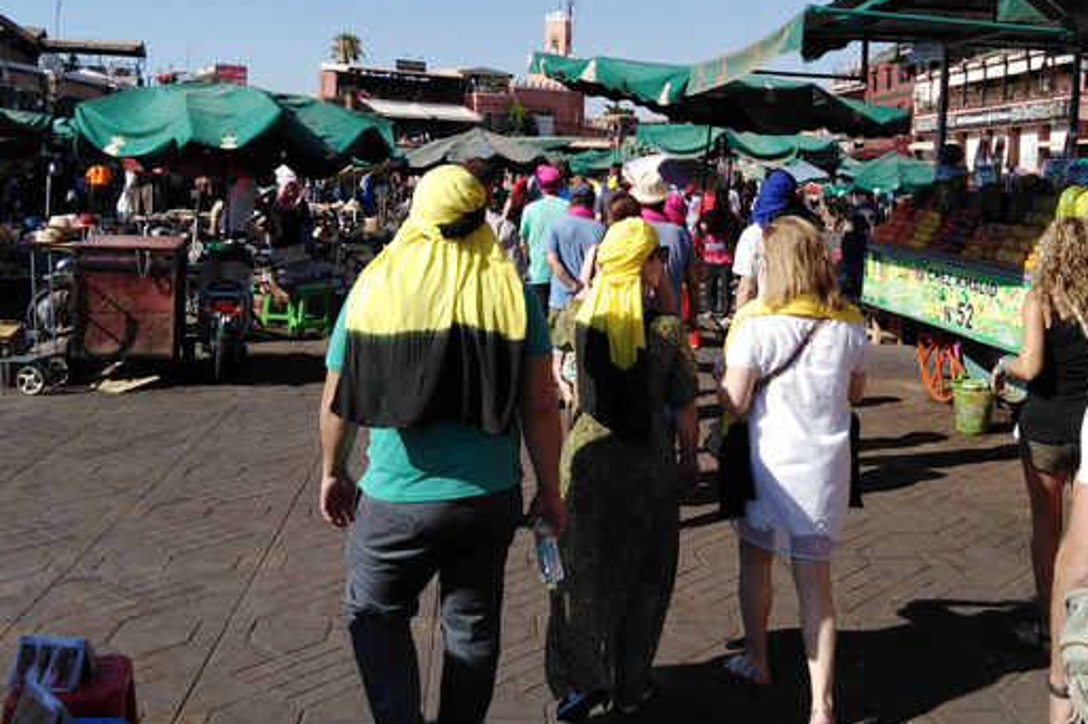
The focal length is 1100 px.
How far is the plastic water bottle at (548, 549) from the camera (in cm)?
322.9
